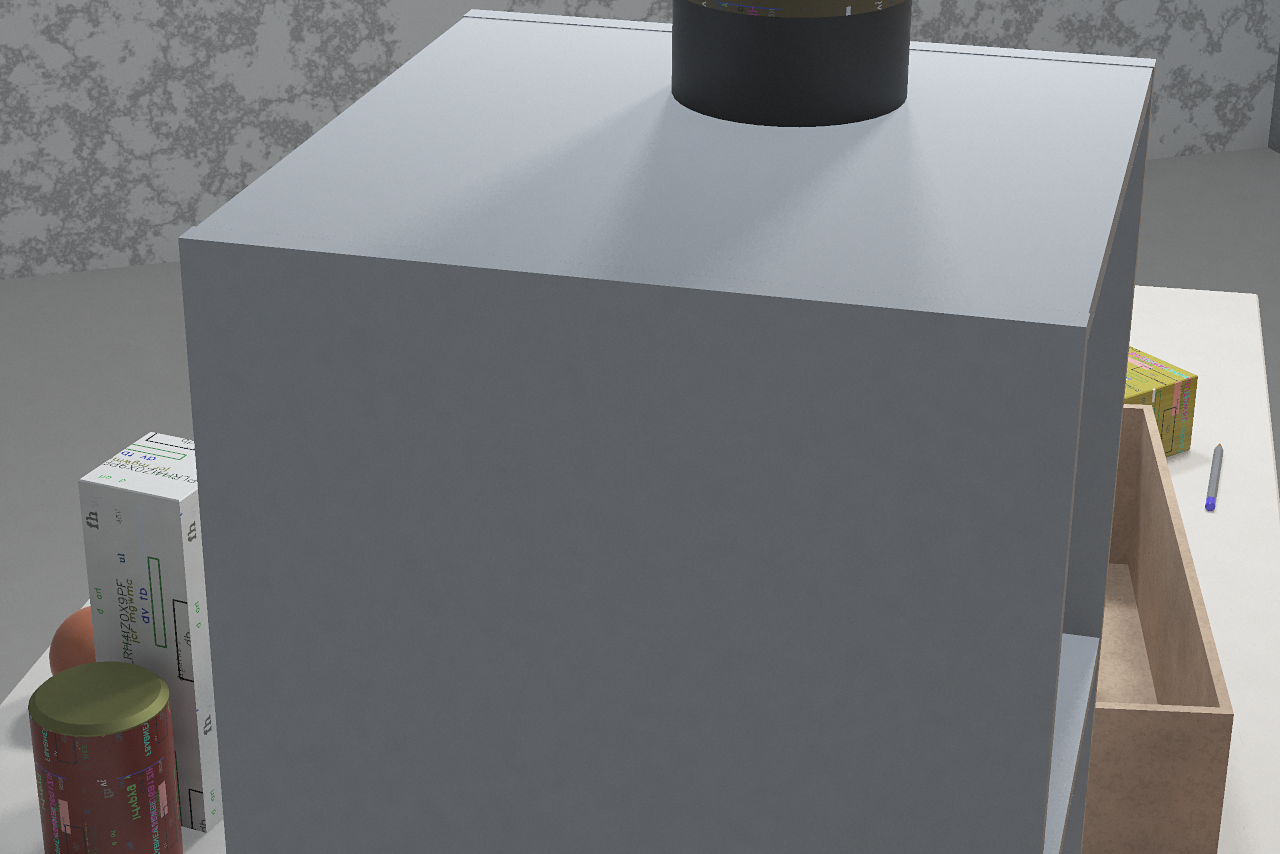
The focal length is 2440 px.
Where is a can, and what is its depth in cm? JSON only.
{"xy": [105, 761], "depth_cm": 127.9}
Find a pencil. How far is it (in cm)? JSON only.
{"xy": [1214, 478], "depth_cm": 179.1}
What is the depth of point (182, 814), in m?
1.378
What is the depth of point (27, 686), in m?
1.524
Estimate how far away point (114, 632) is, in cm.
134.5
